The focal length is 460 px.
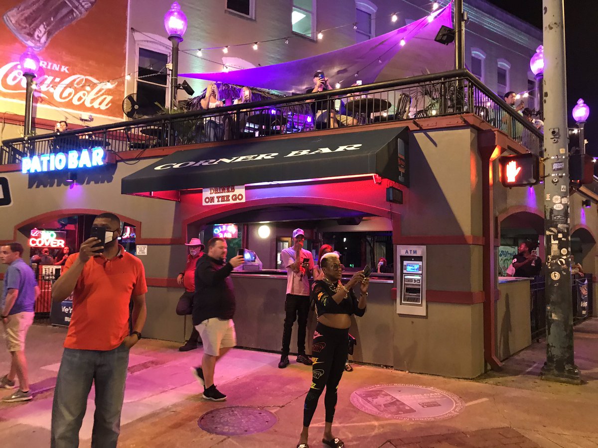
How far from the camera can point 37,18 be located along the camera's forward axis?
13992 mm

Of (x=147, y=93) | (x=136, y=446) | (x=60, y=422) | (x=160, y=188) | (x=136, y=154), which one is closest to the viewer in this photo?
(x=60, y=422)

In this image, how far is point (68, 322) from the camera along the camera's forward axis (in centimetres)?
1072

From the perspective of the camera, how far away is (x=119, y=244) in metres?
3.66

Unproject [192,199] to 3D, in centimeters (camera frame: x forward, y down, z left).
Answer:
(952, -51, 222)

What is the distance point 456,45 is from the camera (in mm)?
7617

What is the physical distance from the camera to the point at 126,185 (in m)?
8.76

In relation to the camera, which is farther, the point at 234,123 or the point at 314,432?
the point at 234,123

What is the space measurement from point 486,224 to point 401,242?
4.53 feet

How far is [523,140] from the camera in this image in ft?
35.1

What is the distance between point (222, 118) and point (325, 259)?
20.4ft

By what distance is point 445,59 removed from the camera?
1296 centimetres

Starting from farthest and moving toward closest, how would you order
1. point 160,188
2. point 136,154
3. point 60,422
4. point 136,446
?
point 136,154, point 160,188, point 136,446, point 60,422

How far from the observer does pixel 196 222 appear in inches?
374

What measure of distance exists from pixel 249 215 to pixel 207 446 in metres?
8.98

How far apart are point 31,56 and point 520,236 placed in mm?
19600

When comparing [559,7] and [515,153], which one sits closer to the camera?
[559,7]

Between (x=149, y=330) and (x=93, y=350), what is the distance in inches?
269

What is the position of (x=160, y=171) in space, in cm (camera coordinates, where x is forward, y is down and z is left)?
(855, -98, 259)

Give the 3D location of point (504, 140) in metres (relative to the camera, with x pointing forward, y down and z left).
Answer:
(7.49, -1.37, -3.35)

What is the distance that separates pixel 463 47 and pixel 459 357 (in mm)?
5092

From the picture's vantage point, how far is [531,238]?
67.2ft

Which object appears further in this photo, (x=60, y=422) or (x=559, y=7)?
(x=559, y=7)
